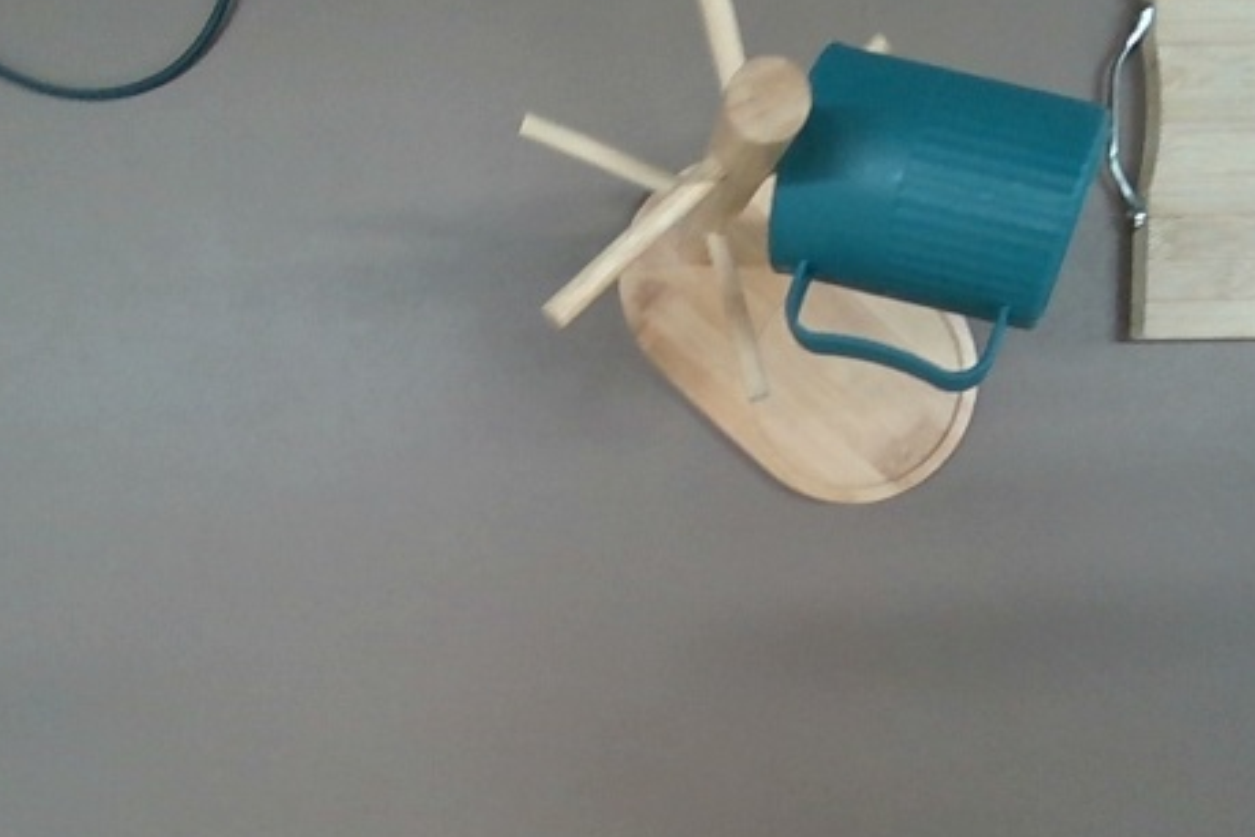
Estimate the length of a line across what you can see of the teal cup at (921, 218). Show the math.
Real span: about 9.5 cm
Edge pixels: (778, 177), (1062, 259)
Span in pixels = sqrt((1062 - 778)^2 + (259 - 177)^2) = 296 px
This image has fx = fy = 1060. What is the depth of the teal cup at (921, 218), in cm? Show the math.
Depth = focal length * real span / span in pixels = 1060 * 9.5 / 296 = 34.0 cm
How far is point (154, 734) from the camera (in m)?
0.616
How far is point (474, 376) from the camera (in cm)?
59.1
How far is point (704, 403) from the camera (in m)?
0.587
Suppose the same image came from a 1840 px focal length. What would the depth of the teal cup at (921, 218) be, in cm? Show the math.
Depth = focal length * real span / span in pixels = 1840 * 9.5 / 296 = 59.1 cm
